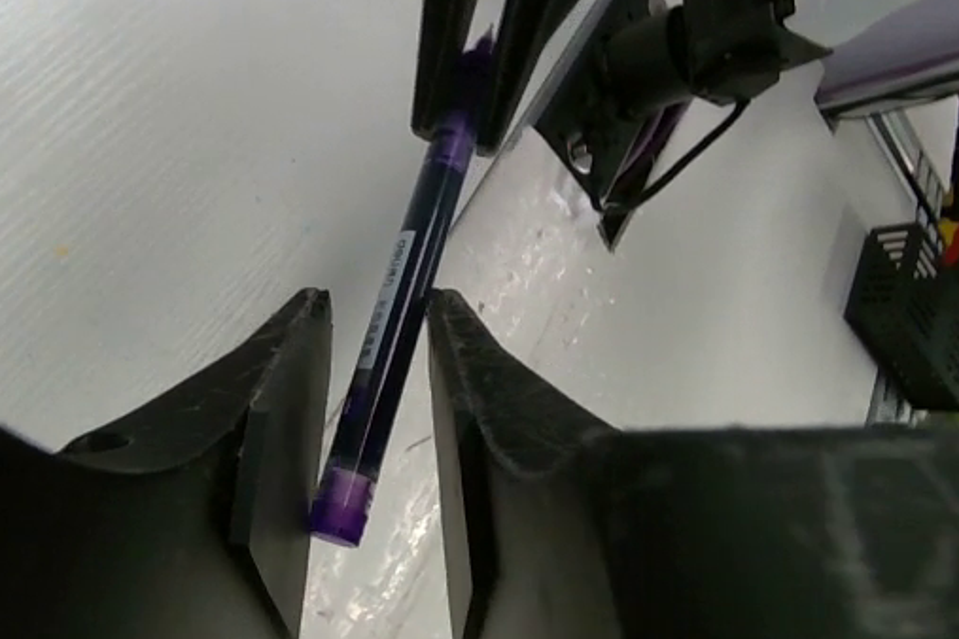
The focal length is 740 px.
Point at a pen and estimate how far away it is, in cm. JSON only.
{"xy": [383, 369], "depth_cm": 13.3}
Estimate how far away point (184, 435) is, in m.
0.075
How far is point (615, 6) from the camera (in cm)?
54.7
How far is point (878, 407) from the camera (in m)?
0.719
